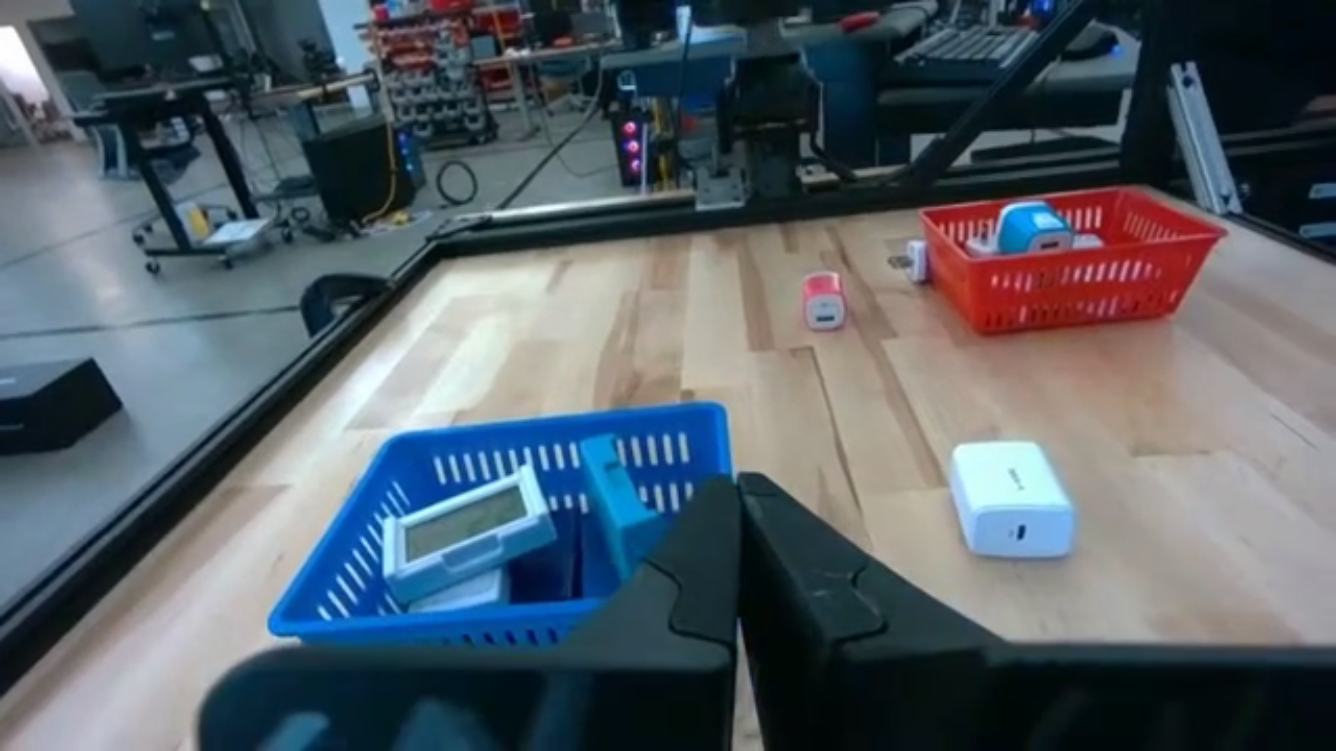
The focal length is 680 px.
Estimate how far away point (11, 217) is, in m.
4.334
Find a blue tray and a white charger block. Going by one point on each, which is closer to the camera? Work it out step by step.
Blue tray: pixel (675, 430), depth ≈ 29.8 cm
White charger block: pixel (1013, 503), depth ≈ 26.4 cm
Compare the depths: 26.4 < 29.8
Closer: white charger block
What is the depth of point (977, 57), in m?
0.880
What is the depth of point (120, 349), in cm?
284.6
